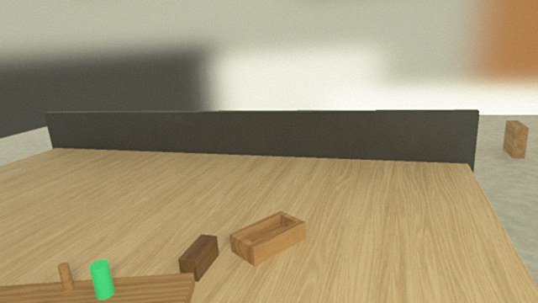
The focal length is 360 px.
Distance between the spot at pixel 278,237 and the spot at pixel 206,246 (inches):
3.4
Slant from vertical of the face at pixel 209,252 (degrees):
1
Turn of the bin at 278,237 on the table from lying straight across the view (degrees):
41
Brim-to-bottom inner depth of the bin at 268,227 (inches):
0.6
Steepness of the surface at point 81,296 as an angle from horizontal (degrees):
0
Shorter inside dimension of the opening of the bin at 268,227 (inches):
1.3
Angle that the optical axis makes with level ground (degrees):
17
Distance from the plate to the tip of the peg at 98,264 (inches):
1.3
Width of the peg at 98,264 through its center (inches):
0.7
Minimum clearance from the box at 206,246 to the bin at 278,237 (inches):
0.6
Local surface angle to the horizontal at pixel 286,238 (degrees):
90
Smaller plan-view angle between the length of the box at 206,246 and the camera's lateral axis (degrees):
73
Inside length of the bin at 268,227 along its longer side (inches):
2.8
